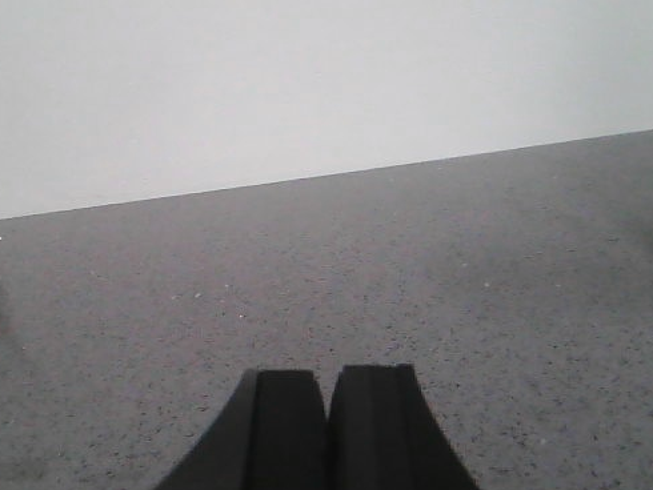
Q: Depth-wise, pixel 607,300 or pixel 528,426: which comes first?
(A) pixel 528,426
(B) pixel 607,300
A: A
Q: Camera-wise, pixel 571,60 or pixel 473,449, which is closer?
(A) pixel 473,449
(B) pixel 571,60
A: A
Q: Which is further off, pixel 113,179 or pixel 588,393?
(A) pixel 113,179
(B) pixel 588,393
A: A
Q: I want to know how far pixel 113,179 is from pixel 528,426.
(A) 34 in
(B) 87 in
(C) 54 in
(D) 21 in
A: D
